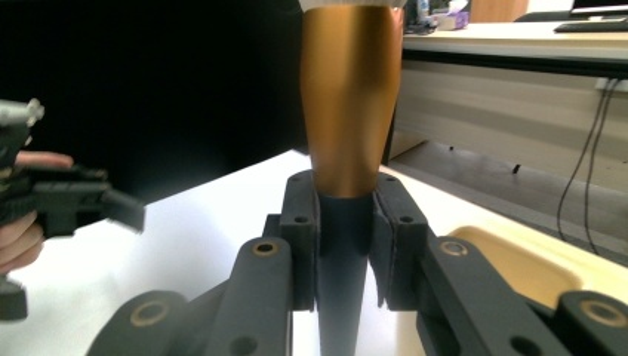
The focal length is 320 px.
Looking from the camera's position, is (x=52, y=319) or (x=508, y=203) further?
(x=508, y=203)

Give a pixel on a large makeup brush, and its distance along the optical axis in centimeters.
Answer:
(348, 111), 7.4 centimeters

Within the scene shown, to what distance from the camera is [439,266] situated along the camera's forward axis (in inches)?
2.49

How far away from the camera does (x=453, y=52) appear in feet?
3.34

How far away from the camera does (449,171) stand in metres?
1.84

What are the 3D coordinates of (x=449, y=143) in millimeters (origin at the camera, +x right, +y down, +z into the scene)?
(664, -171, 1556)

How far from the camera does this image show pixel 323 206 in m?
0.09

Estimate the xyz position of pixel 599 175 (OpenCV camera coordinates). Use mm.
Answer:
(1023, -9, 1138)

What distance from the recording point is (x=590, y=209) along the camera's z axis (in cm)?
135.5

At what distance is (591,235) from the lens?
123.9 centimetres

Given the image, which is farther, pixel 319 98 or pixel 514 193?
pixel 514 193

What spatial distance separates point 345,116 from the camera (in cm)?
7.5

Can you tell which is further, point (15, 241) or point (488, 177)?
point (488, 177)

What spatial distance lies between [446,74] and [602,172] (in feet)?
2.24

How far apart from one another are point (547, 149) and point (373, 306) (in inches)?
50.48

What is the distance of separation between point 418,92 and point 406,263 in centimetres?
164.1

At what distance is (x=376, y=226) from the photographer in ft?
0.28

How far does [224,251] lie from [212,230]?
0.05 m
